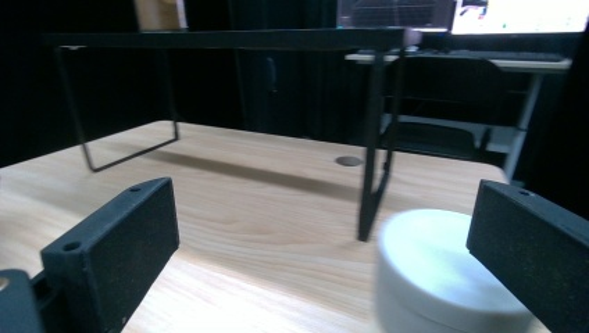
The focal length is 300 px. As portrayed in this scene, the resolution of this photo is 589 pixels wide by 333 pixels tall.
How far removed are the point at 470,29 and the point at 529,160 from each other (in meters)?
0.782

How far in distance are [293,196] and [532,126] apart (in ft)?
5.794

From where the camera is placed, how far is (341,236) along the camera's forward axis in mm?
311

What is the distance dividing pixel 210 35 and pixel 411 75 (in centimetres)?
99.5

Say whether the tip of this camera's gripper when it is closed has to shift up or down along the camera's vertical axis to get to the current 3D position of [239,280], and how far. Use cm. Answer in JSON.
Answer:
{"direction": "down", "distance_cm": 8.7}

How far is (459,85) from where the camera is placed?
1097 millimetres

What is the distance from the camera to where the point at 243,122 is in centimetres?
170.7

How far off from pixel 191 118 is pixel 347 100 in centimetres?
109.2

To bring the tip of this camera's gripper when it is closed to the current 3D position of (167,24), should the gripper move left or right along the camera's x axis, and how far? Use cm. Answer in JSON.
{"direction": "left", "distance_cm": 16.6}

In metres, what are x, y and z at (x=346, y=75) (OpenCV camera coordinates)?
(0.370, -0.645, 2.107)

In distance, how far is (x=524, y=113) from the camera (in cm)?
155.6

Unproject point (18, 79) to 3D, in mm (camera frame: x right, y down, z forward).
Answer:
(-962, -308, 1049)

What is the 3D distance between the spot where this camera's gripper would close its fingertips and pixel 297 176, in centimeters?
32.6

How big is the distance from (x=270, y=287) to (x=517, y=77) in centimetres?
183.7

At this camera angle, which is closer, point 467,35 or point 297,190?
point 297,190

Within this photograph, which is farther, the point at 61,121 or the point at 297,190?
the point at 61,121

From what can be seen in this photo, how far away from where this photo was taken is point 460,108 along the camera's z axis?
1.604m

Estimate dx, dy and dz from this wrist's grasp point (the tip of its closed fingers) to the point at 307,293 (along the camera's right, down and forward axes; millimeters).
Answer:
(2, 92, 128)

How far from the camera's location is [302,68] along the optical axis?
2.166 metres

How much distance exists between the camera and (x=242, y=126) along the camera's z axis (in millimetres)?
1679

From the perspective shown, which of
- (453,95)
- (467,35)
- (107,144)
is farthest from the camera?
(467,35)

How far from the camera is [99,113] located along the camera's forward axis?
1.323 m

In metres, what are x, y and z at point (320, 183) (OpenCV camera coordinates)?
(0.037, 0.022, 0.418)

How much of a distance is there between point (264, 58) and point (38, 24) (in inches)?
38.44

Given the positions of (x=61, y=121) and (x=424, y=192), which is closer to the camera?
(x=424, y=192)

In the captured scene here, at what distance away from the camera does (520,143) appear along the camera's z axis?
63.81 inches

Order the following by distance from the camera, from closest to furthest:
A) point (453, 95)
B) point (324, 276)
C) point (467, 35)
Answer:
point (324, 276)
point (453, 95)
point (467, 35)
